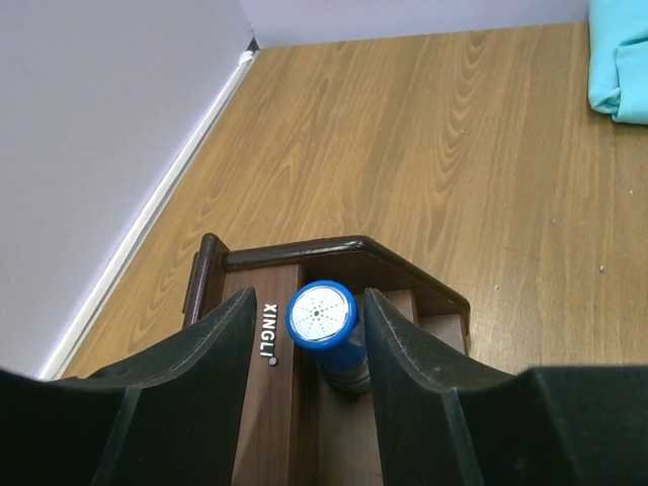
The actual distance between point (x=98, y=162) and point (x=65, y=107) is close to 5.9 cm.
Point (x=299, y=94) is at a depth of 47.7 cm.
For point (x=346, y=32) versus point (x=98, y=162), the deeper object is point (x=346, y=32).
